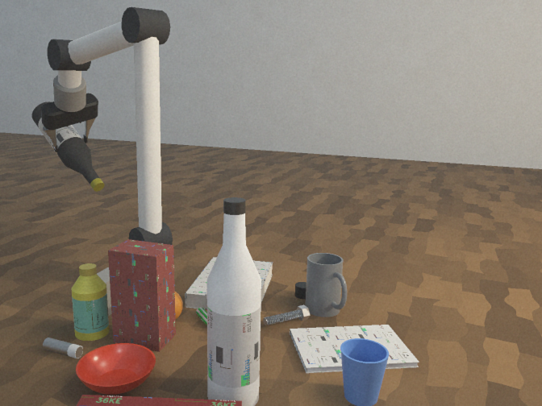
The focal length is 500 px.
1. Depth comparison between the bowl located at (115, 367) and the bolt located at (298, 314): which is farther?
bolt
2. Taking depth into account, what's the distance between the book located at (328, 340) and the bolt located at (298, 314)? (in metres)
0.099
3. What's the camera depth reading for the box located at (143, 293)? (in metres)
0.825
4. Tell me the distance between the bowl located at (115, 367) and the box located at (143, 293). (in metres)
0.125
5. How far off is the book located at (328, 340) from whoever took this picture? (in metres)
0.888
